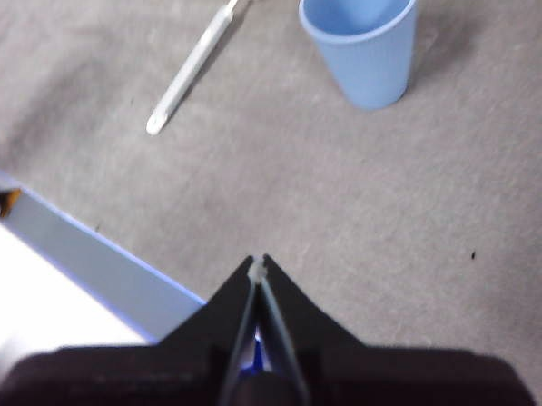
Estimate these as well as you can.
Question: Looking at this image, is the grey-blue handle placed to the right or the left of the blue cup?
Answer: Left.

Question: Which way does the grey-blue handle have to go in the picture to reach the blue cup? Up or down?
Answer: Up.

